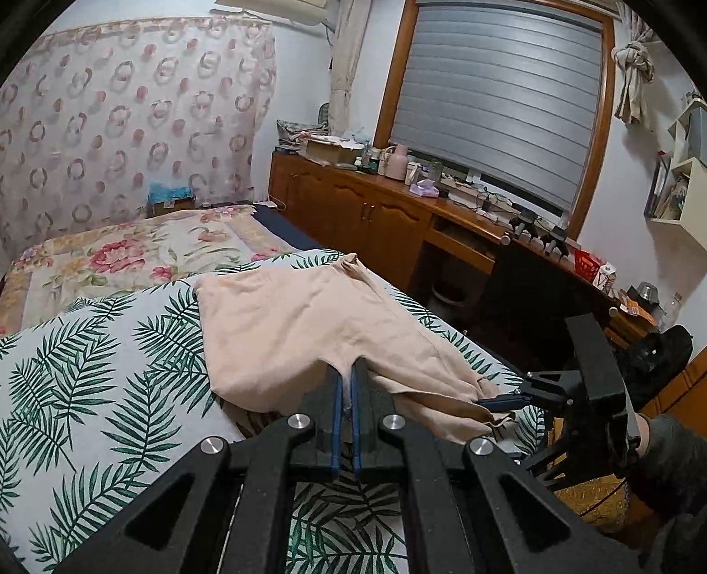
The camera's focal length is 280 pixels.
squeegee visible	no
real distance the point at [408, 220] to the floral quilt near [126, 251]	52 in
depth reading for the point at [540, 230]	46 in
measured distance the point at [424, 166] to the point at [295, 471]	74 in
